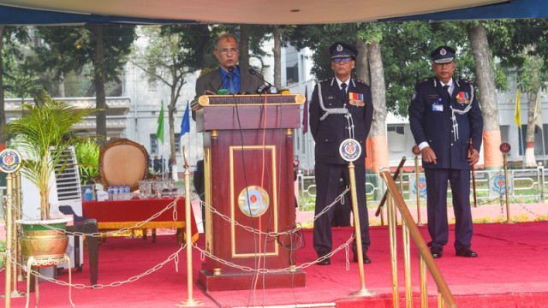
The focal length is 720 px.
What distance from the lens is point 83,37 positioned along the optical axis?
18.2 meters

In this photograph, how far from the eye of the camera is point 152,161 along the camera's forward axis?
23078 mm

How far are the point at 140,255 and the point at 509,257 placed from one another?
11.2 feet

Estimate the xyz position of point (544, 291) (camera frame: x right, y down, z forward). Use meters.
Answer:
(1.64, 0.83, 4.34)

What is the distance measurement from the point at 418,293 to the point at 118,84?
17.3 meters

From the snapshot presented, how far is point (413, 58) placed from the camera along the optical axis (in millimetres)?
20031

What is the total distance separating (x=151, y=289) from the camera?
4797 millimetres

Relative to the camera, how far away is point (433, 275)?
3414mm

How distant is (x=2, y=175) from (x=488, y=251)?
51.3 ft

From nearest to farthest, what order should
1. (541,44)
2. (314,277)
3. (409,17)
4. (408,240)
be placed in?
(408,240), (314,277), (409,17), (541,44)

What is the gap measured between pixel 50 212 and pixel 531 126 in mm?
27078

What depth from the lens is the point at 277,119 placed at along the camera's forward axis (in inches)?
182

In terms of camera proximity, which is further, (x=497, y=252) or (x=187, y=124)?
(x=187, y=124)

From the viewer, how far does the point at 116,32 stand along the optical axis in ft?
61.7

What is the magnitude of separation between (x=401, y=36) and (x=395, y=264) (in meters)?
16.2

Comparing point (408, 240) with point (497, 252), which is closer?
point (408, 240)

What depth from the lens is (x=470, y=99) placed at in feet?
19.8

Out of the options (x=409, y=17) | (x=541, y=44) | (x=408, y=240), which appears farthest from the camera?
(x=541, y=44)

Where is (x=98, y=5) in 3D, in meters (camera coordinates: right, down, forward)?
(-1.73, -1.47, 7.08)

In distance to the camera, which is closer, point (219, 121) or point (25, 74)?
point (219, 121)

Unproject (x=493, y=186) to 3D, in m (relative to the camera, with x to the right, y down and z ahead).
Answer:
(3.96, 0.59, 12.92)

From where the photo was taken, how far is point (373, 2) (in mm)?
7020

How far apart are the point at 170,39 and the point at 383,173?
16116 millimetres
